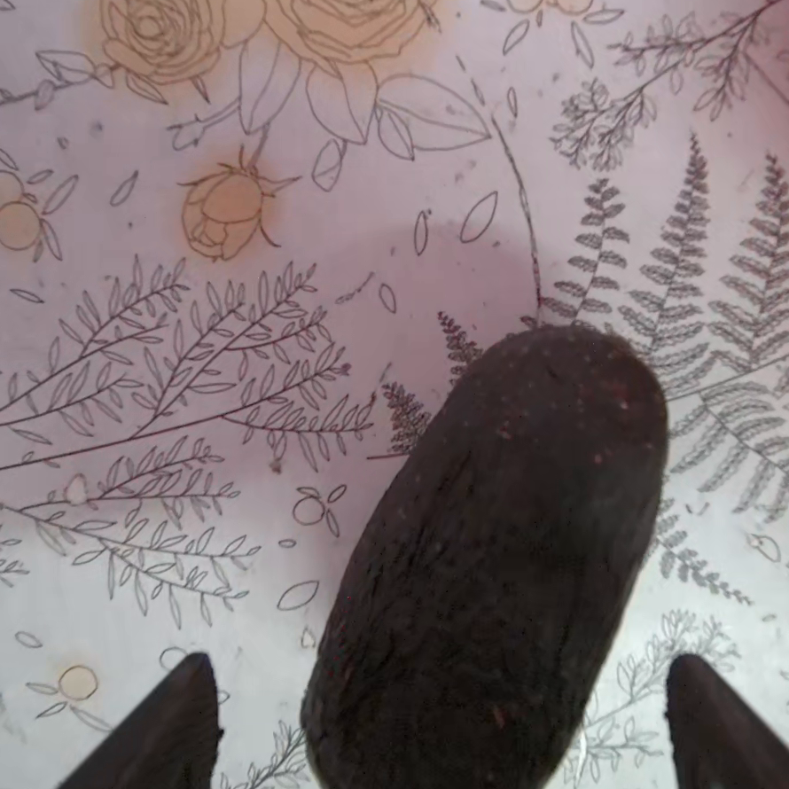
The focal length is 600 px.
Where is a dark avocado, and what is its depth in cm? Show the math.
Position in the image: (503, 543)
Edge pixels: (358, 541), (611, 641)
Span in the image = √((611 − 358)² + (641 − 541)²) = 272 px
Physical span ≈ 4.6 cm
Distance from the camera = focal length × physical span / span in the image = 600 × 4.6 / 272 = 10.1 cm
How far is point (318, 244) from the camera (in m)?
0.129
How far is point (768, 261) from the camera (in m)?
0.132
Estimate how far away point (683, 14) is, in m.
0.128
